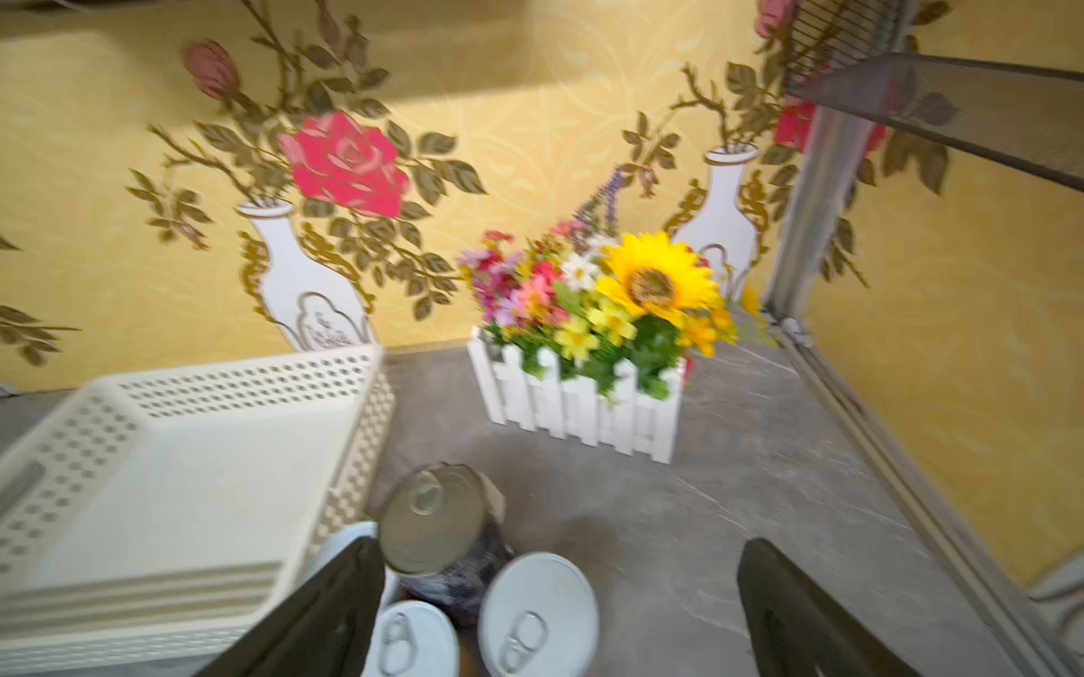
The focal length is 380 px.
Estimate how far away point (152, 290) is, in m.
0.50
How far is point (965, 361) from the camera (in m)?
0.34
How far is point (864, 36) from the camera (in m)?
0.38
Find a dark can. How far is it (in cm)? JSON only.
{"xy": [446, 551], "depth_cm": 23.2}
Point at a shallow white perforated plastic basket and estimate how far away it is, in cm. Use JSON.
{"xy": [182, 483], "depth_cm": 40.7}
